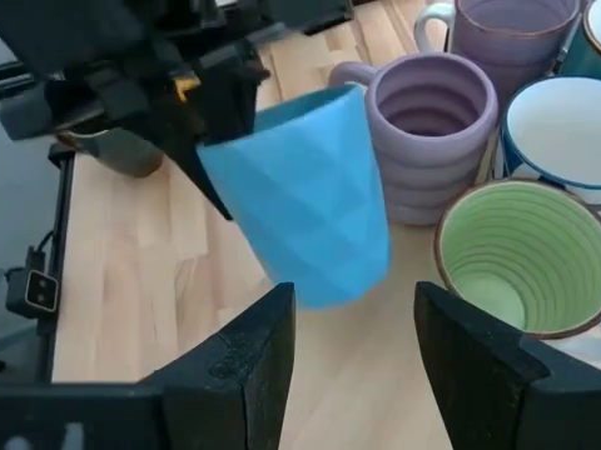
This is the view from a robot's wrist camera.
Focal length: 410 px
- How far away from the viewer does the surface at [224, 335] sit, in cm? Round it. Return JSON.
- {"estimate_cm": 7}
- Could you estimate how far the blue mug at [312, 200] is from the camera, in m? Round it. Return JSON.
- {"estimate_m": 0.19}
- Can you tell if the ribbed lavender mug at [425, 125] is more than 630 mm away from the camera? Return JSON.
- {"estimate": false}
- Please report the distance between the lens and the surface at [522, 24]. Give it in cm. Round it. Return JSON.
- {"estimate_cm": 32}
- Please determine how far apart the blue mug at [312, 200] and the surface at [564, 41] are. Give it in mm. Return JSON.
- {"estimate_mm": 250}
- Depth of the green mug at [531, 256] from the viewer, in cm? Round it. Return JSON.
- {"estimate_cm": 25}
